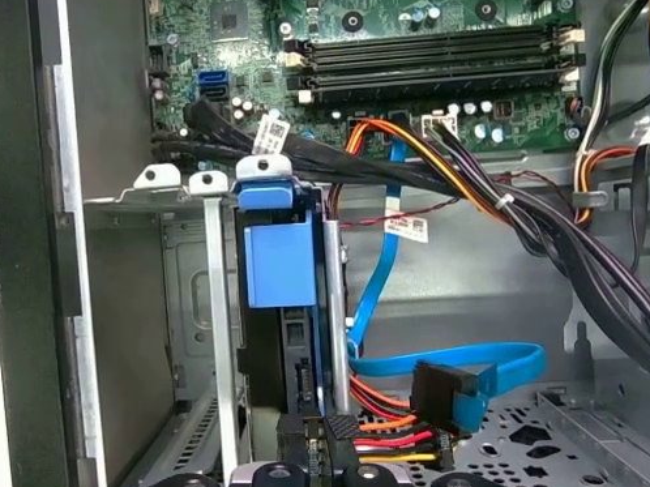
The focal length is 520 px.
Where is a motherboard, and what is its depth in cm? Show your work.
Pixel: (315, 24)
Edges: (148, 35), (581, 35)
Apparent span = 581 - 148 = 433 px
Physical span: about 23.9 cm
Depth = focal length * physical span / apparent span = 520 * 23.9 / 433 = 28.7 cm
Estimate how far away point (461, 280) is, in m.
0.31
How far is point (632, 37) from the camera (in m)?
0.29
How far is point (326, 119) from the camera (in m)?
0.30
